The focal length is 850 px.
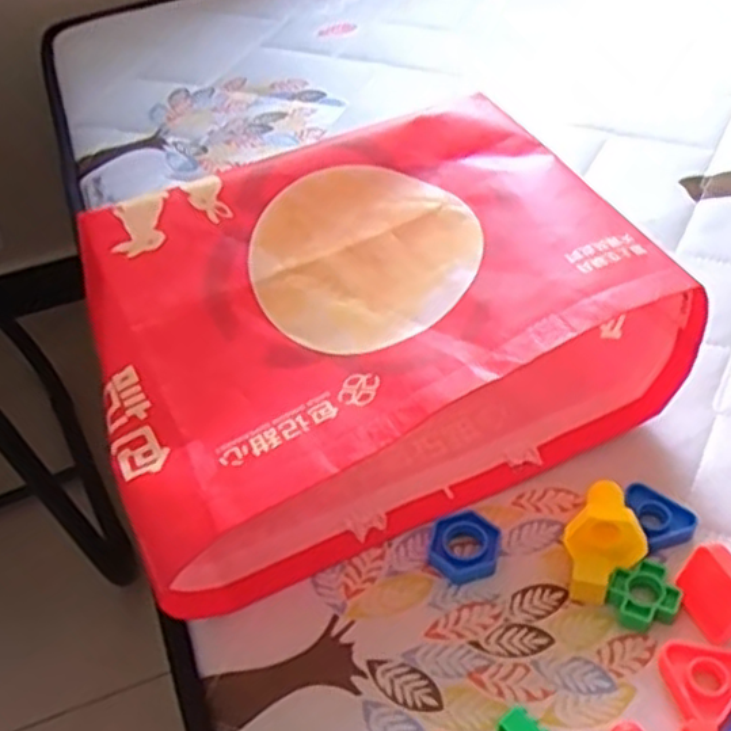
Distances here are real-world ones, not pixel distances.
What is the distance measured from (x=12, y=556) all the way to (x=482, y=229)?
2.569 feet

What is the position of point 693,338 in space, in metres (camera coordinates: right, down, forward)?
(0.206, -0.017, 0.519)

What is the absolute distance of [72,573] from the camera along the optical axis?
1.015 metres

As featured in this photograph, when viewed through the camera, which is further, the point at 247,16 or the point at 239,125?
the point at 247,16

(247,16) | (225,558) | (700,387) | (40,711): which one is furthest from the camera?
(247,16)

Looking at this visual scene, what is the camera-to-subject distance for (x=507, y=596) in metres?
0.476

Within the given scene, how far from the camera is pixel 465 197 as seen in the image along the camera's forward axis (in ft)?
1.828

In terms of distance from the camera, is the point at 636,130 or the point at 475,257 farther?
the point at 636,130

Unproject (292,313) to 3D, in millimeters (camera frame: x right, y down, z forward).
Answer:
(-44, -31, 525)

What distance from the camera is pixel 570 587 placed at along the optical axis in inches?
18.57

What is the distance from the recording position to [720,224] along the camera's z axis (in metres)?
0.705

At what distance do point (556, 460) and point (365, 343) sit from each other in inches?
5.85

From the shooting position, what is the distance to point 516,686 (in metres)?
0.437

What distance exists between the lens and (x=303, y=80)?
0.902 metres

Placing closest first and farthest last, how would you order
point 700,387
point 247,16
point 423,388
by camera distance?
point 423,388 < point 700,387 < point 247,16

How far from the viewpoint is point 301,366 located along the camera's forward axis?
50.5 cm

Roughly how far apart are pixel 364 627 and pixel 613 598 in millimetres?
142

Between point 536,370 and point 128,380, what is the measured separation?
0.265 m

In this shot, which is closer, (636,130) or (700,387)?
(700,387)

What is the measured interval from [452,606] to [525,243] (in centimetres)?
21.9

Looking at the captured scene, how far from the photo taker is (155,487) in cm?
47.2

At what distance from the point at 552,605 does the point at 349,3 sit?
2.615 feet

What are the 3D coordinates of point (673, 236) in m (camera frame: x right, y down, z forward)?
(0.259, -0.108, 0.701)
